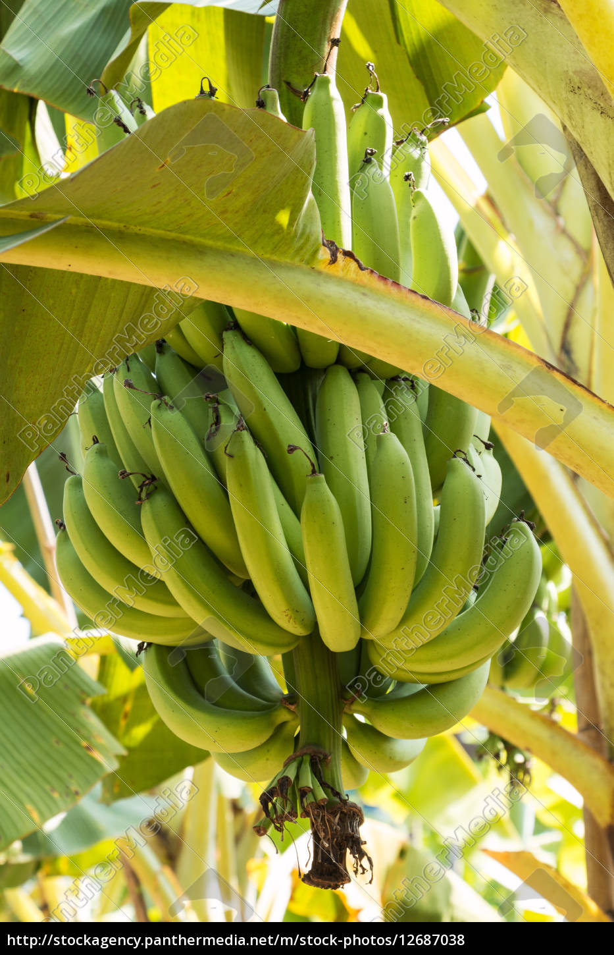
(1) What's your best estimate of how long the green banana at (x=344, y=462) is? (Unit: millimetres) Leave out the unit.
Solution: 172
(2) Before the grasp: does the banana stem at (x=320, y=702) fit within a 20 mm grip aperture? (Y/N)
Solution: N
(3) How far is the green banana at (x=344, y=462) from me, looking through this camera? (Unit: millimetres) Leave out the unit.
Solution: 837
